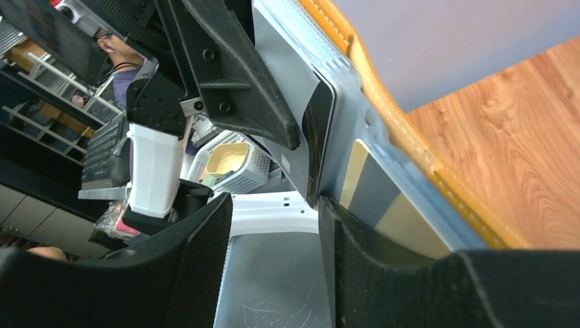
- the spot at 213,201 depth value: 13.2 centimetres
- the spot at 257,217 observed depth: 42.6 centimetres
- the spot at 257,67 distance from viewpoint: 12.2 centimetres
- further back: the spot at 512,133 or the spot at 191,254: The spot at 512,133
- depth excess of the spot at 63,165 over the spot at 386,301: 372.6 centimetres
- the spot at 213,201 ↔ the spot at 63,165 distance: 464.1 centimetres
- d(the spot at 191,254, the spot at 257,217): 34.5 centimetres
